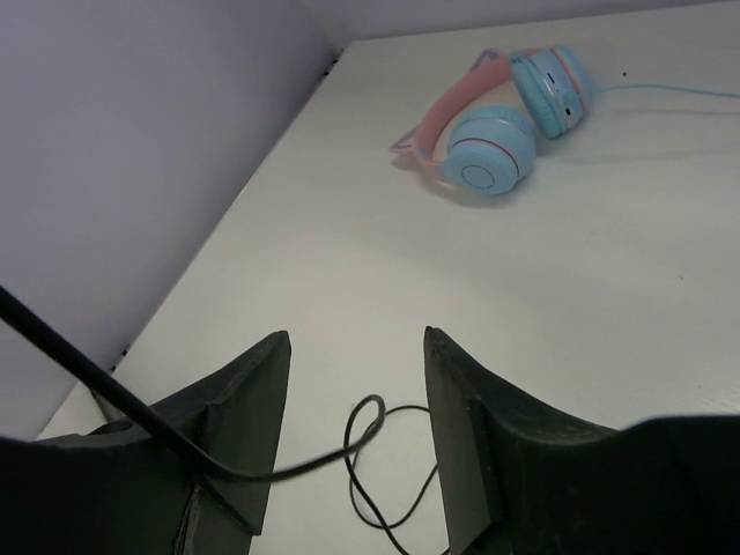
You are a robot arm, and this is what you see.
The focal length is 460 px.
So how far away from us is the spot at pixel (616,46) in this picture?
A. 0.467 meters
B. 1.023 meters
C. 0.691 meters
A
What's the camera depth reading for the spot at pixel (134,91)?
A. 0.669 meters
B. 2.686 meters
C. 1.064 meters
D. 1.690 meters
A
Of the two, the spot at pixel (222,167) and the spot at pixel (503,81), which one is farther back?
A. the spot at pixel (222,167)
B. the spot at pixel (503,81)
A
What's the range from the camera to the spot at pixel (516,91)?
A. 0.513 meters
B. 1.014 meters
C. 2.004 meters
A
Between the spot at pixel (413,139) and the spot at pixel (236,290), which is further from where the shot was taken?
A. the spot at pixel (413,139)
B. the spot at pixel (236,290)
B
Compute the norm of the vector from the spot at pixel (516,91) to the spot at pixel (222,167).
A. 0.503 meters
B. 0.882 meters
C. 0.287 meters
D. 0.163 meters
A
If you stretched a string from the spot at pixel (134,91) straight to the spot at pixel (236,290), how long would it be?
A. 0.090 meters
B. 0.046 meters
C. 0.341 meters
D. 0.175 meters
C
